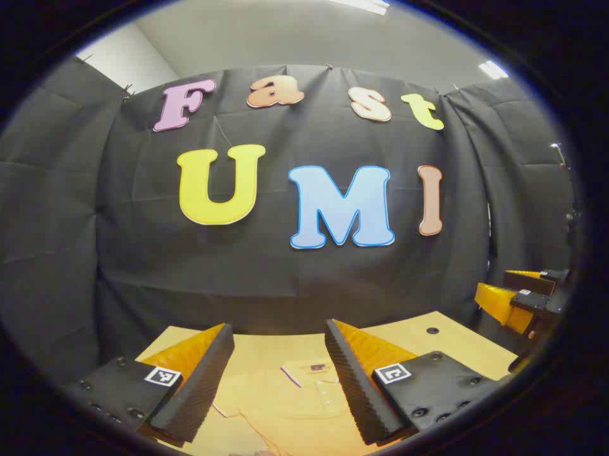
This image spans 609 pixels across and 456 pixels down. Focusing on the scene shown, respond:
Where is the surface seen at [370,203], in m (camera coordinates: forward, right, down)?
(0.676, 0.232, -0.096)

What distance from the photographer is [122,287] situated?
20.96 inches

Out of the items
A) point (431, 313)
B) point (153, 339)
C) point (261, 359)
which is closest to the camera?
point (261, 359)

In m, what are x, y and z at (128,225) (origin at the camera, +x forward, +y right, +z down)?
(0.557, -0.664, -0.017)

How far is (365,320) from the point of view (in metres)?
0.656

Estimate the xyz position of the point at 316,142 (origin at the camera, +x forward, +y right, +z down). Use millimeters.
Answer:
(672, 50, -351)

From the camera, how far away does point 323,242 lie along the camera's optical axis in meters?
0.656

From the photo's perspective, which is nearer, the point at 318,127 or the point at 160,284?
the point at 160,284

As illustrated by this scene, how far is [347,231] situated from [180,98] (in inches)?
38.16

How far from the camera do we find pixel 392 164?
2.245 ft

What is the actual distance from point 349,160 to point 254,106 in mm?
435

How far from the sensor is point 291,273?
2.104 ft

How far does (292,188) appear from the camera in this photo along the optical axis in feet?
2.149

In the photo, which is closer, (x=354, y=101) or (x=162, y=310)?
(x=162, y=310)

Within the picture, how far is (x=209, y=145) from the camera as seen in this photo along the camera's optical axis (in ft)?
2.039

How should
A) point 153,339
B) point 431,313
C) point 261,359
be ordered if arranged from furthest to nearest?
point 431,313
point 153,339
point 261,359

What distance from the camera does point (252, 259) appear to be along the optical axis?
62.6 cm

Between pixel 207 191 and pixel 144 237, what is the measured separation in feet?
1.028

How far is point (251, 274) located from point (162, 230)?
14.40 inches

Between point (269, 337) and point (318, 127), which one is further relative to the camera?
point (318, 127)

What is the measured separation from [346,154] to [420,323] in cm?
78.3

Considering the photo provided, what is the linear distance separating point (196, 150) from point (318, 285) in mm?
698

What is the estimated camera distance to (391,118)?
69.2 centimetres
